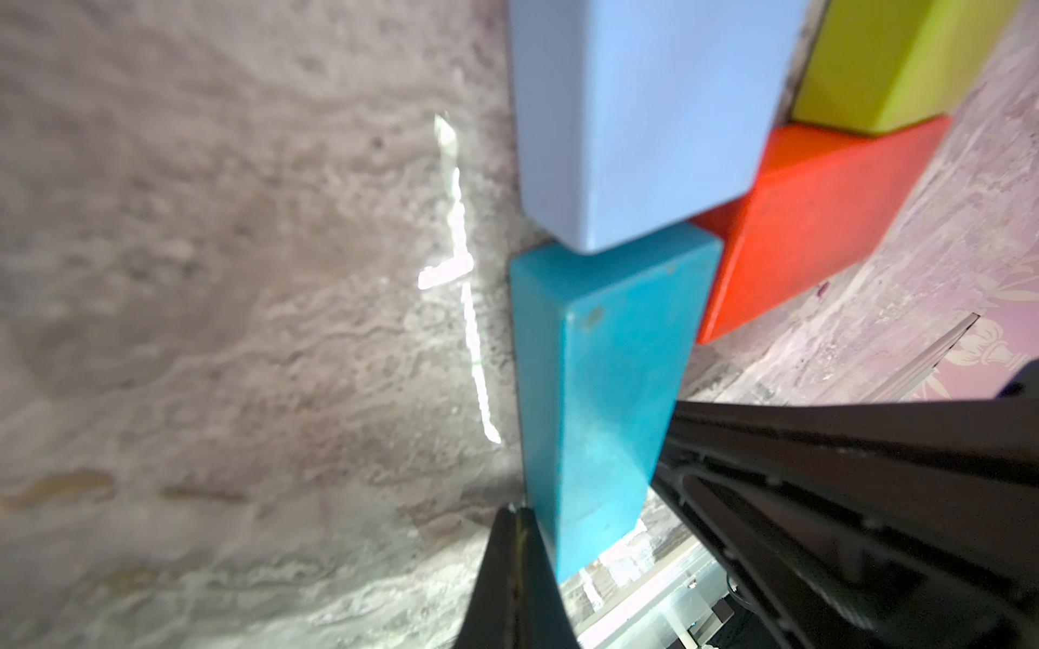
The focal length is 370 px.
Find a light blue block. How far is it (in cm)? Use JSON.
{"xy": [647, 86], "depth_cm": 3.3}
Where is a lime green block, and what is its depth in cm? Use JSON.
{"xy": [900, 55], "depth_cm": 5.4}
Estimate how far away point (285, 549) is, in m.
0.062
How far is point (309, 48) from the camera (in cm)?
3.2
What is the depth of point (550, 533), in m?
0.085
